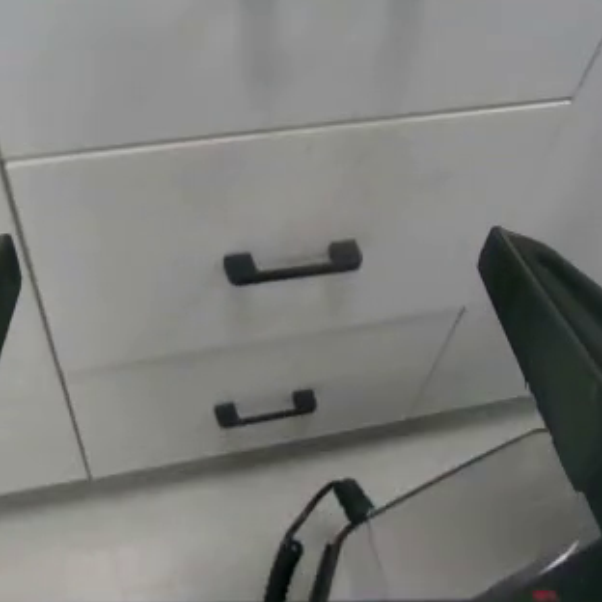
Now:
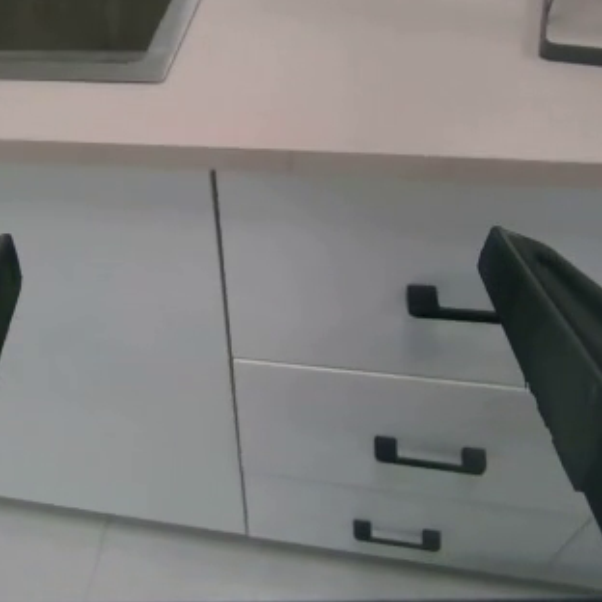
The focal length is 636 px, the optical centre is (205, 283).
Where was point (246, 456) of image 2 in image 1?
[60, 344]
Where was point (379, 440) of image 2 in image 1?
[229, 261]
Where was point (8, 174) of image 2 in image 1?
out of view
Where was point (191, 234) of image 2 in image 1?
out of view
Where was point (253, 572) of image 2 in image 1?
[109, 528]
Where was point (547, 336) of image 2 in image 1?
on the gripper
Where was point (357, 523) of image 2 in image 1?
[219, 410]
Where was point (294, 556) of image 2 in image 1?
[152, 493]
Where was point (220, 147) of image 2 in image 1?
out of view
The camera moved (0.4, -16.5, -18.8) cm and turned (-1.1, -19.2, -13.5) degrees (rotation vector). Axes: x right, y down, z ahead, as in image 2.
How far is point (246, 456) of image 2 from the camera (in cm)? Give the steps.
In image 1: (60, 344)
Lens distortion: small
With the camera's turn undone = (60, 344) rotated by (1.1, 19.2, 13.5) degrees = (265, 321)
Parallax in y = 321 - 456 = -135 px
Pixels from centre = 321 - 283 = 38 px
Depth = (focal length · move down - pixels from centre · move ahead) / parallax = (636 · (-16.5) - 38 · (-18.8)) / (-135) = (-10494 - (-714.4)) / (-135) = -9779.6 / (-135) = 72.4 cm
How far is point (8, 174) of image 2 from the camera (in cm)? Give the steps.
In image 1: out of view, so can't triangulate
Estimated depth ≈ 43.8 cm
